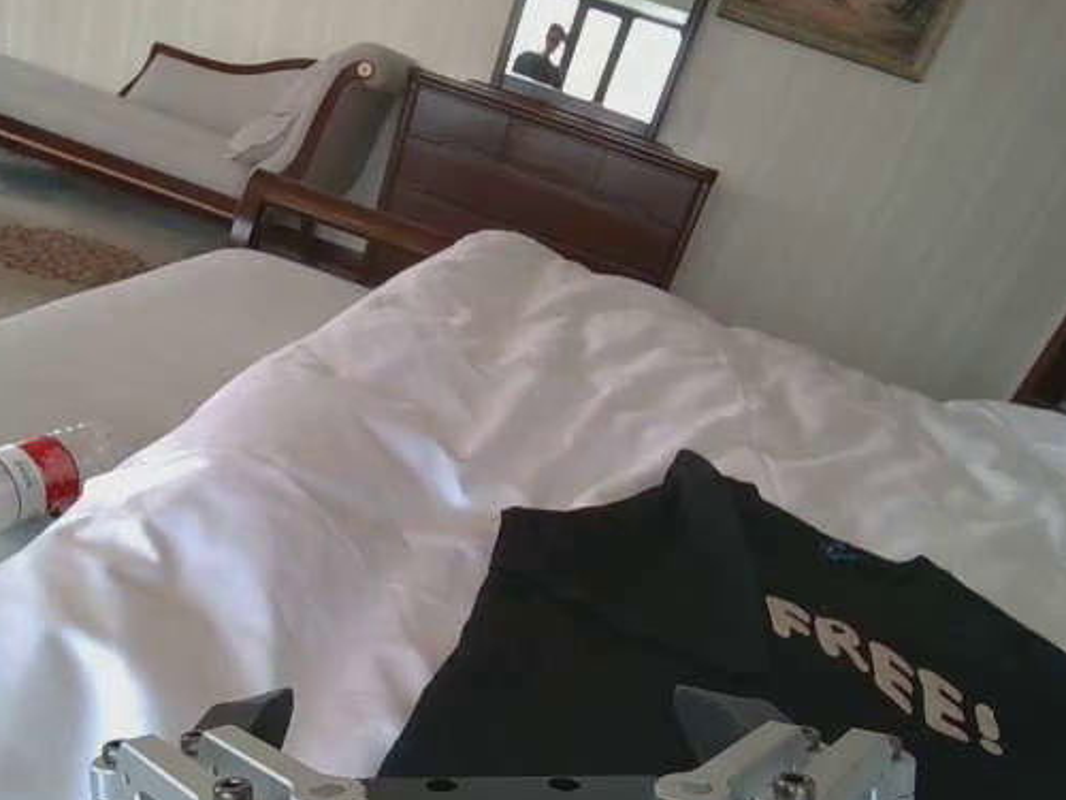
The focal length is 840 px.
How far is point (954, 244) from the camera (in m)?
3.36
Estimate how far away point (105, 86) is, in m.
3.69
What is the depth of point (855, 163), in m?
3.31
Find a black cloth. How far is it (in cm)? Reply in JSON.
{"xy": [689, 581], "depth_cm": 56.5}
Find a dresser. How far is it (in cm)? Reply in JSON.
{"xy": [487, 158], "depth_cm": 308.2}
